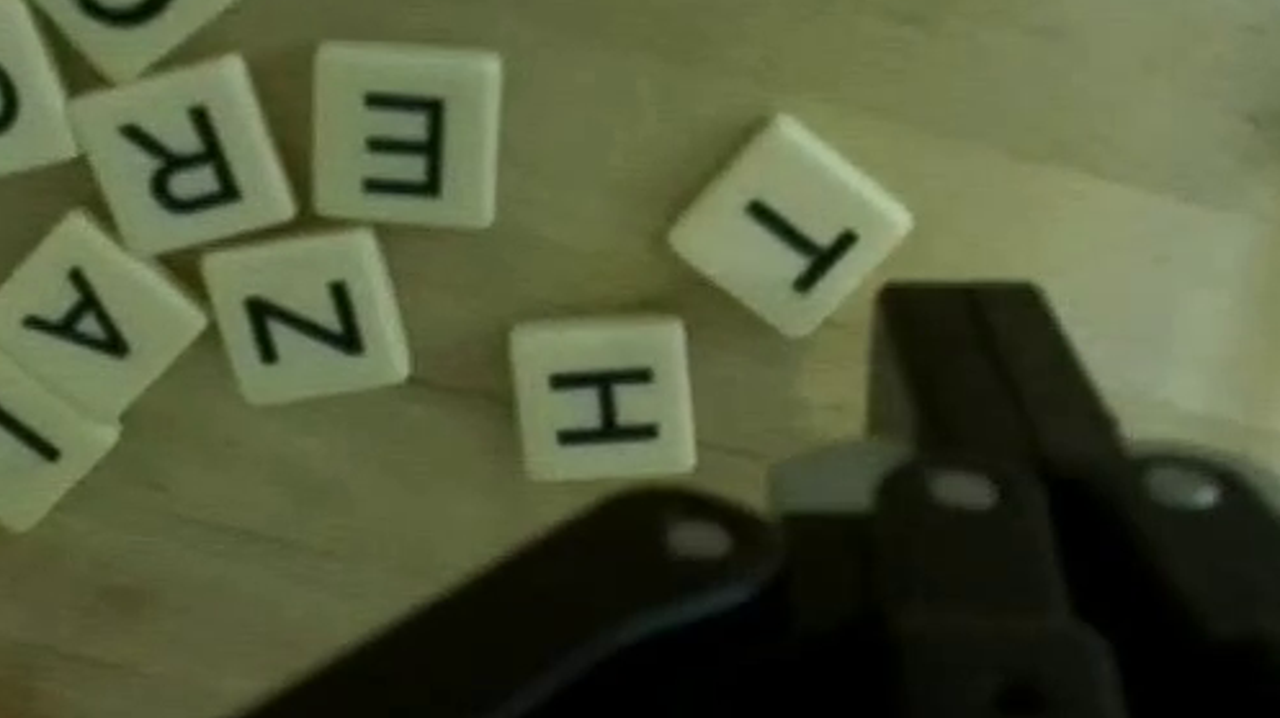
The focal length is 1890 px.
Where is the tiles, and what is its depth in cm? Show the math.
Position in the image: (186, 153)
Edges: (97, 186), (268, 134)
Span in the image = √((268 − 97)² + (186 − 134)²) = 179 px
True span ≈ 1.9 cm
Distance from the camera = focal length × true span / span in the image = 1890 × 1.9 / 179 = 20.1 cm
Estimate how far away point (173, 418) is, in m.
0.211
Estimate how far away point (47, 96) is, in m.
0.191
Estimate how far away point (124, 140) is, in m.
0.193
